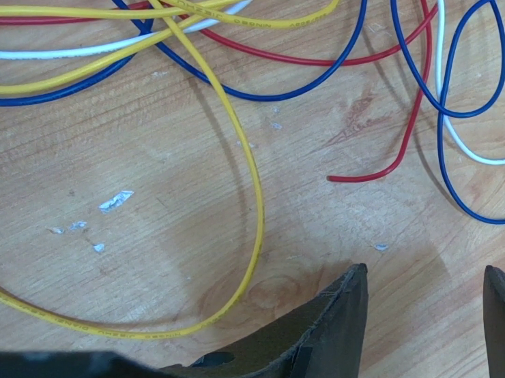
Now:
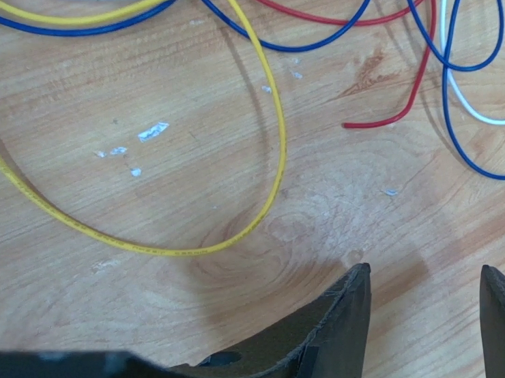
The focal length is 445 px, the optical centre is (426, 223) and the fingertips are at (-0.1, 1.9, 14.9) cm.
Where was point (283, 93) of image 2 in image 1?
[261, 147]
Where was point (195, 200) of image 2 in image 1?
[167, 272]
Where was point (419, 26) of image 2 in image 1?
[409, 64]
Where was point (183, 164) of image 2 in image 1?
[151, 234]
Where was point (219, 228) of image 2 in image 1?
[194, 300]
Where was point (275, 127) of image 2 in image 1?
[252, 186]
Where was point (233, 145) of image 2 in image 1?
[207, 209]
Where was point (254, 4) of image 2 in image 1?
[225, 49]
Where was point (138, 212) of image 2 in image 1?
[103, 291]
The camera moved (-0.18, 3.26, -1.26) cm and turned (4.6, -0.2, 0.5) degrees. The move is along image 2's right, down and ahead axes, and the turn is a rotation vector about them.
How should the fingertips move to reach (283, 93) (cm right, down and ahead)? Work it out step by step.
Same point in image 1: (261, 147)
Lens distortion: small
Without the rotation = (261, 147) rotated by (-4.6, 0.2, -0.5) degrees = (264, 185)
Parallax in y = 185 − 93 = 92 px
Pixels from centre = 185 − 223 = -38 px
Depth = (focal length × move down − pixels from centre × move ahead) ÷ parallax = (445 × 3.26 − (-38) × (-1.26)) ÷ 92 = (1450.7 − 47.88) ÷ 92 = 1402.82 ÷ 92 = 15.2 cm
Right of the camera = (x − centre x) × depth ÷ focal length = (283 − 426) × 15.2 ÷ 445 = -4.9 cm
Down from the camera = (y − centre y) × depth ÷ focal length = (93 − 223) × 15.2 ÷ 445 = -4.4 cm
Offset = (right, down, depth) − fingertips = (-4.9, -4.4, 15.2) − (-0.1, 1.9, 14.9) = (-4.8, -6.3, 0.3) cm
Would the fingertips close on that exact spot? no
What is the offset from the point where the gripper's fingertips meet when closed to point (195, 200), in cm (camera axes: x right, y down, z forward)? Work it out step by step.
Same point in image 1: (167, 272)
Lens distortion: small
Without the rotation = (167, 272) rotated by (-4.6, 0.2, -0.5) degrees = (166, 311)
Parallax in y = 311 − 200 = 111 px
Pixels from centre = 311 − 223 = 88 px
Depth = (focal length × move down − pixels from centre × move ahead) ÷ parallax = (445 × 3.26 − 88 × (-1.26)) ÷ 111 = (1450.7 − (-110.88)) ÷ 111 = 1561.58 ÷ 111 = 14.1 cm
Right of the camera = (x − centre x) × depth ÷ focal length = (195 − 426) × 14.1 ÷ 445 = -7.3 cm
Down from the camera = (y − centre y) × depth ÷ focal length = (200 − 223) × 14.1 ÷ 445 = -0.7 cm
Offset = (right, down, depth) − fingertips = (-7.3, -0.7, 14.1) − (-0.1, 1.9, 14.9) = (-7.2, -2.6, -0.8) cm
Would the fingertips close on that exact spot? no
